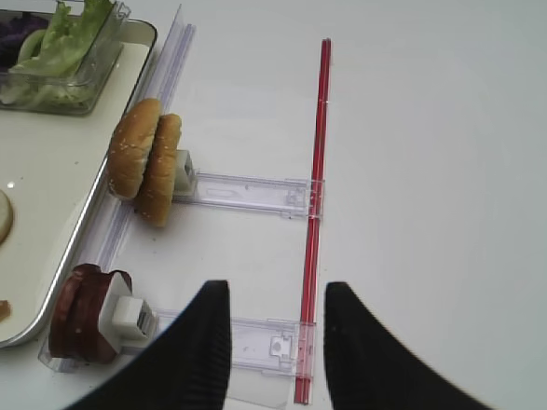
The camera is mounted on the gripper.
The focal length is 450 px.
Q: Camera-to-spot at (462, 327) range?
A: 0.344 m
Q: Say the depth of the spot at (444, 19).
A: 0.561 m
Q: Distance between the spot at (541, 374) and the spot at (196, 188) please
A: 0.304 m
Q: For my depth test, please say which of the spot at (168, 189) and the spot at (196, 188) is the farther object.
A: the spot at (196, 188)
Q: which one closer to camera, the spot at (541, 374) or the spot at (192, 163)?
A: the spot at (541, 374)
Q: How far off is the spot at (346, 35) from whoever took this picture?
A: 0.538 m
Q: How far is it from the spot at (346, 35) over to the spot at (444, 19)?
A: 0.132 m
